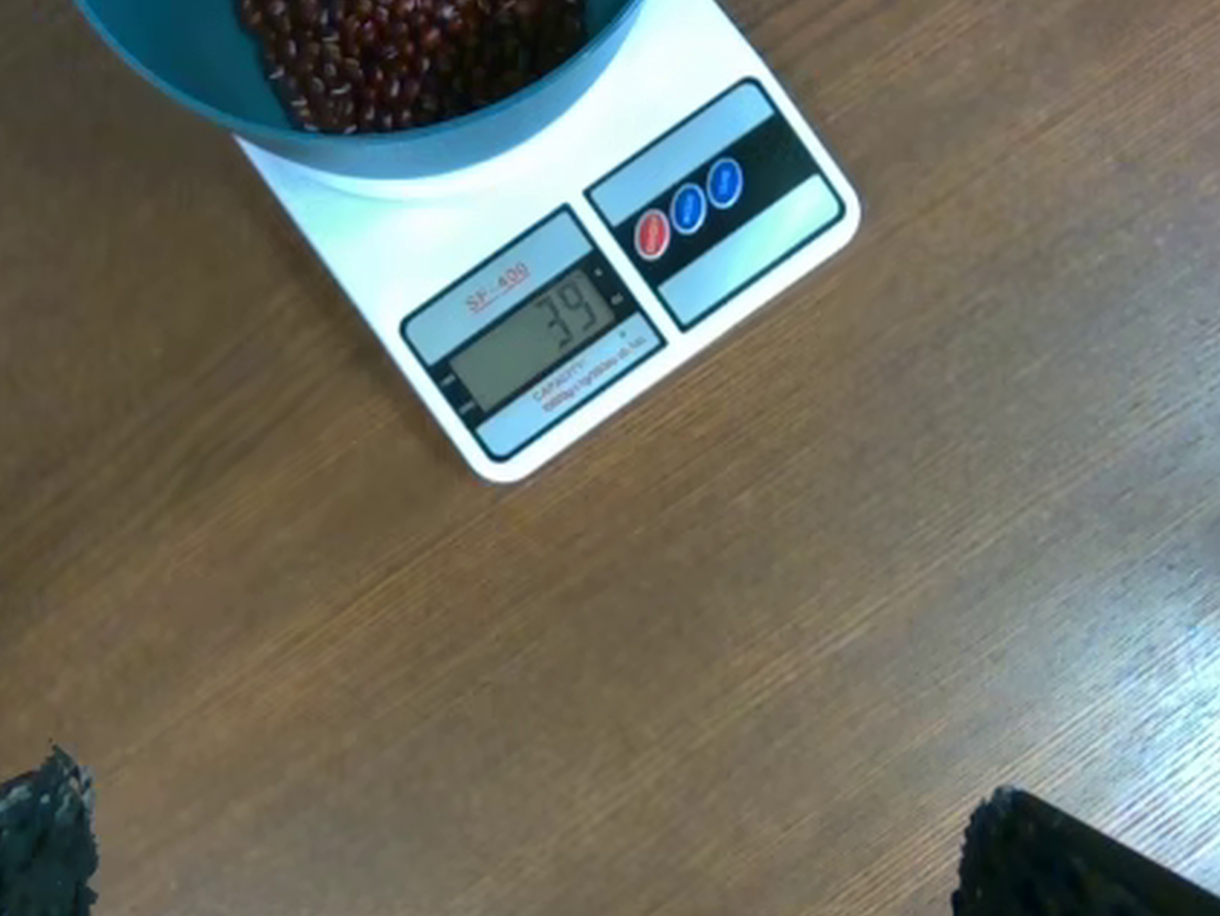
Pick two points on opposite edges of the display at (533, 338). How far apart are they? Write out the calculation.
Real size ≈ 5.1 cm
Edge pixels: (467, 385), (597, 293)
Apparent size = √((597 − 467)² + (385 − 293)²) = 159 px
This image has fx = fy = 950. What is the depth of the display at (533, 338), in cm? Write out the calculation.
Depth = focal length × real size ÷ apparent size = 950 × 5.1 ÷ 159 = 30.5 cm
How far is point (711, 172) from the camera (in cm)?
30.3
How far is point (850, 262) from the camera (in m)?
0.319
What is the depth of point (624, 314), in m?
0.302
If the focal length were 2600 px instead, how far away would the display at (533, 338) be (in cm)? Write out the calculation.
Depth = focal length × real size ÷ apparent size = 2600 × 5.1 ÷ 159 = 83.4 cm
